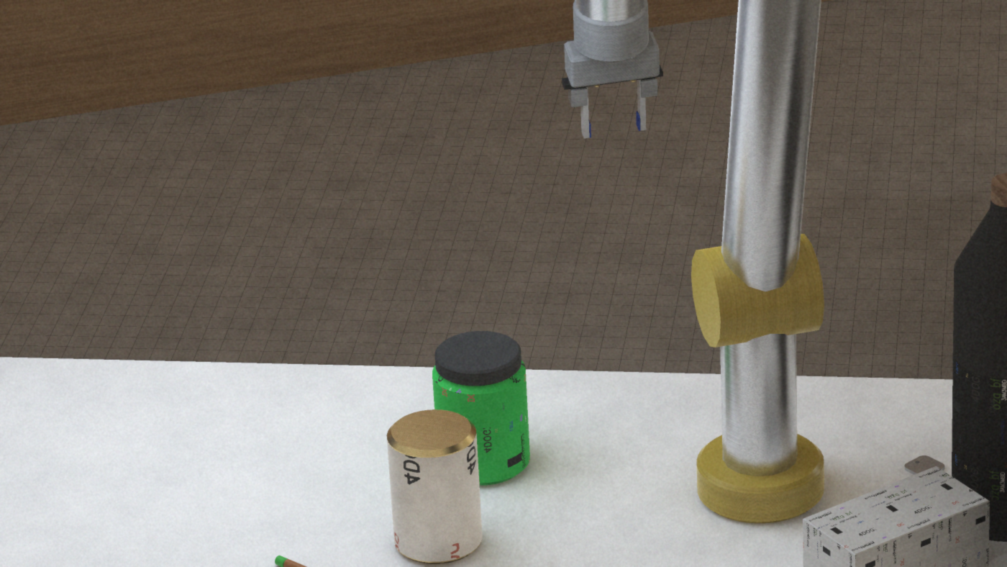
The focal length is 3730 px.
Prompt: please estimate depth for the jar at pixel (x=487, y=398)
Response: 3.2 m.

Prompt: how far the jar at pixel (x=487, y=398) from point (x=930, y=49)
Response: Approximately 2.4 m.

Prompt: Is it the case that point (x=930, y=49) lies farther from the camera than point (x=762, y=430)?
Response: yes

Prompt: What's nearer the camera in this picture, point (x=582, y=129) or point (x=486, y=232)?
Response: Going with point (x=582, y=129).

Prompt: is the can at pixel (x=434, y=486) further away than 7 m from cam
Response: no

